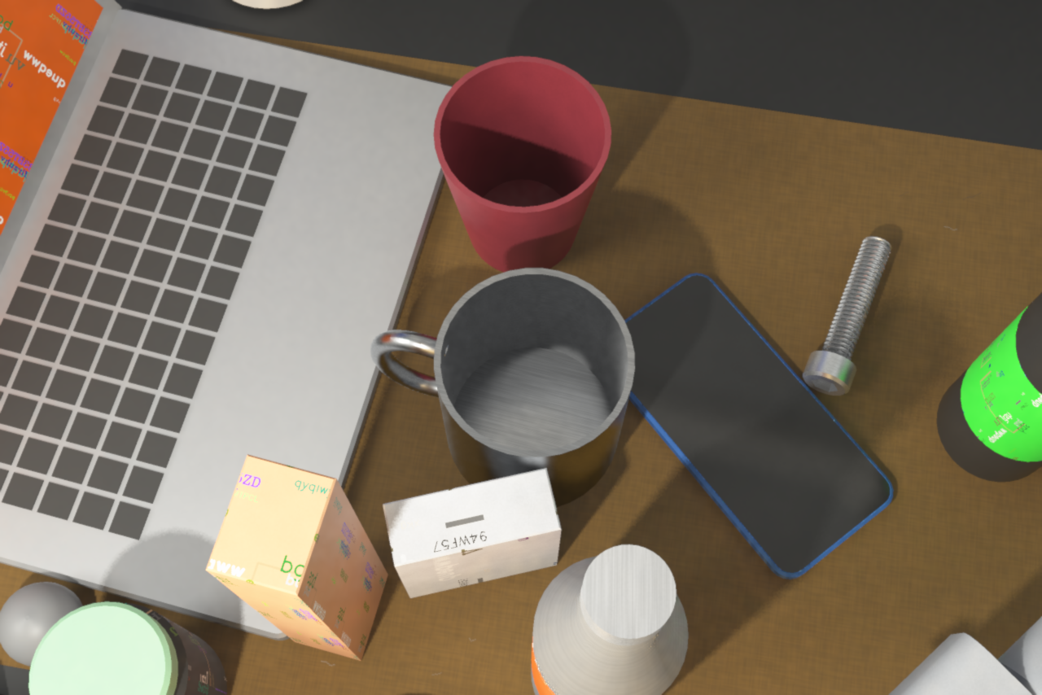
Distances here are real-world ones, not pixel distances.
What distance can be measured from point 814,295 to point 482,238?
0.184 meters

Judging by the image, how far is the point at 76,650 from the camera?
1.748ft

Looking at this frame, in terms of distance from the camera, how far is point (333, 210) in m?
0.704

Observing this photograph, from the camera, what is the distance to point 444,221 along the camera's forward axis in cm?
71.5

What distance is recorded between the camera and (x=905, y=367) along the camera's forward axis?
685 mm

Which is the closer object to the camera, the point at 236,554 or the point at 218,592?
the point at 236,554

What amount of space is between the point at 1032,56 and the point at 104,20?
0.535 metres

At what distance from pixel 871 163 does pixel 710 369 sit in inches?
6.25

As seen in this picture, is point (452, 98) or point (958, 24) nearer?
point (452, 98)

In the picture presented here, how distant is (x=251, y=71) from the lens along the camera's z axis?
73.4 centimetres

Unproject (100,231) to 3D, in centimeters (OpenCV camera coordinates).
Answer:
(-22.7, -6.3, 69.8)

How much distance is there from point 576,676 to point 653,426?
21.4cm

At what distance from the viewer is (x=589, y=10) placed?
0.763 metres

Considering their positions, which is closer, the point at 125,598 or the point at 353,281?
the point at 125,598

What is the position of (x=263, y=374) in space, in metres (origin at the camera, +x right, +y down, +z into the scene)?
(-0.133, 0.014, 0.671)

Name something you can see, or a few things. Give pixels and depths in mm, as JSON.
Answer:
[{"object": "ball", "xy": [33, 617], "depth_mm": 601}, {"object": "cup", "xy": [522, 158], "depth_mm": 701}]

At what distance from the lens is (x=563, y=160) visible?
68.8 centimetres

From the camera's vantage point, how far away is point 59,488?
2.130 ft
